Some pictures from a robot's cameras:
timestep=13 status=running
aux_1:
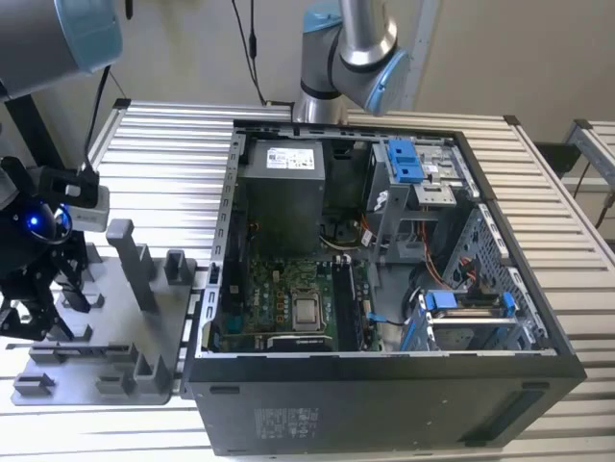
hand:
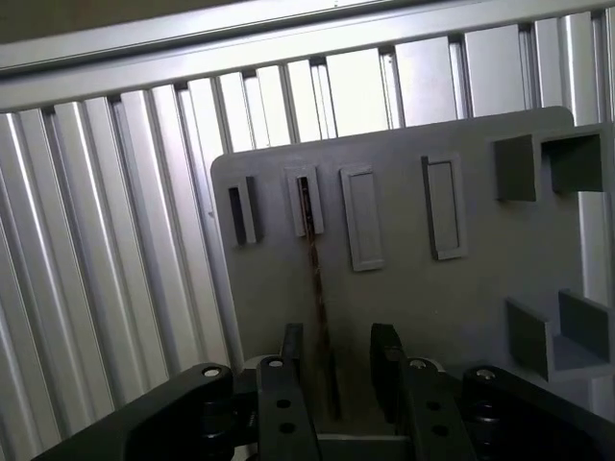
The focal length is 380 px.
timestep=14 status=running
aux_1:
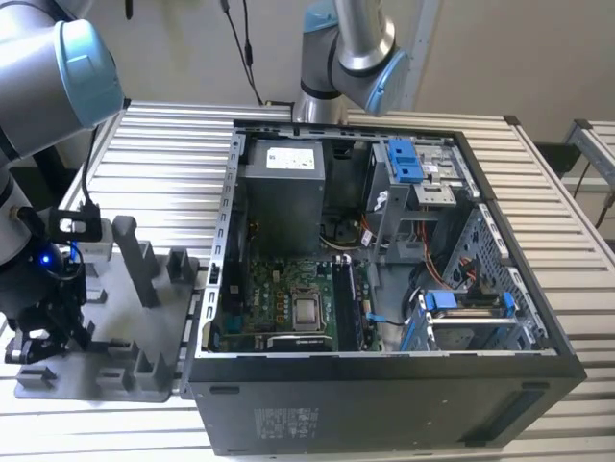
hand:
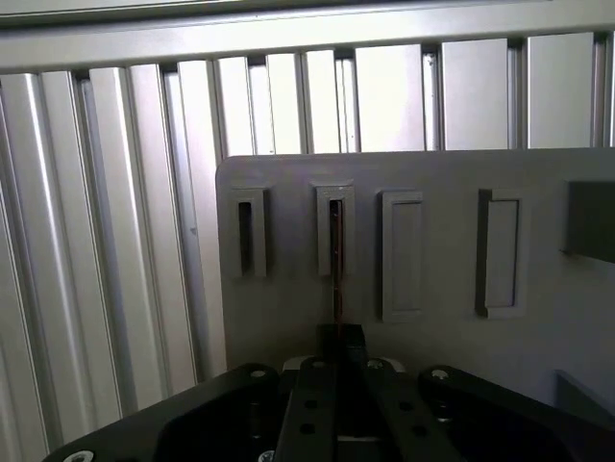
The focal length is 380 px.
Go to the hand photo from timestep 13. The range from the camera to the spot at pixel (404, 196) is 21 cm.
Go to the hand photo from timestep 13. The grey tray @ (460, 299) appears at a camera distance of 22 cm.
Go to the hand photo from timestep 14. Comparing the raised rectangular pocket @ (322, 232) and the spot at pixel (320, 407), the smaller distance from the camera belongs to the spot at pixel (320, 407).
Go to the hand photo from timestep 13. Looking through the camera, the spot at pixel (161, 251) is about 23 cm away.
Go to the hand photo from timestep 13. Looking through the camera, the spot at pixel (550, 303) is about 22 cm away.
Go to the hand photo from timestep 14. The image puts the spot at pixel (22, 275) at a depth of 18 cm.
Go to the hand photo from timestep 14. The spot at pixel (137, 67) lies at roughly 17 cm from the camera.
